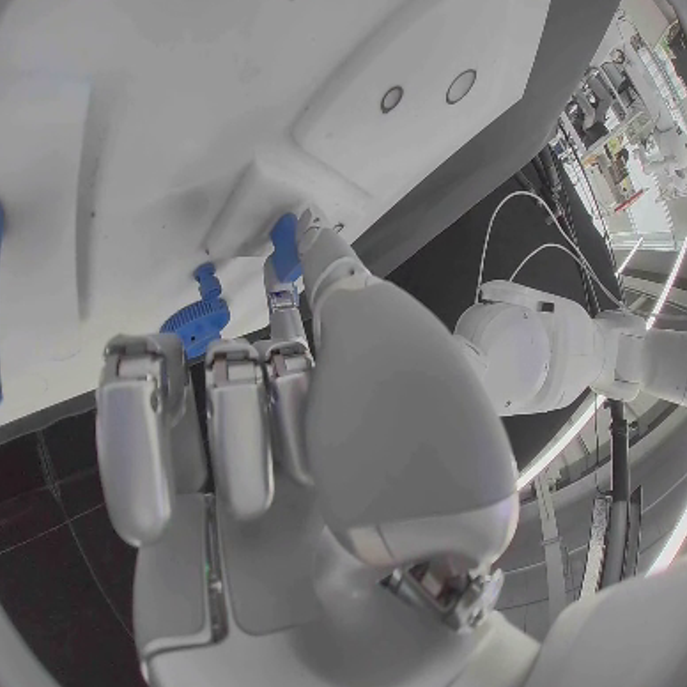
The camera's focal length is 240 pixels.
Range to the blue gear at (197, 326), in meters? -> approximately 0.16 m
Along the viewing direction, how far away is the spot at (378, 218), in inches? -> approximately 9 in
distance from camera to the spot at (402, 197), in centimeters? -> approximately 22 cm
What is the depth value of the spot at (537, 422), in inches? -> approximately 36 in
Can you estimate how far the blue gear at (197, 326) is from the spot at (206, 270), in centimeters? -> approximately 5 cm
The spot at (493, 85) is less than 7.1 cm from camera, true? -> no
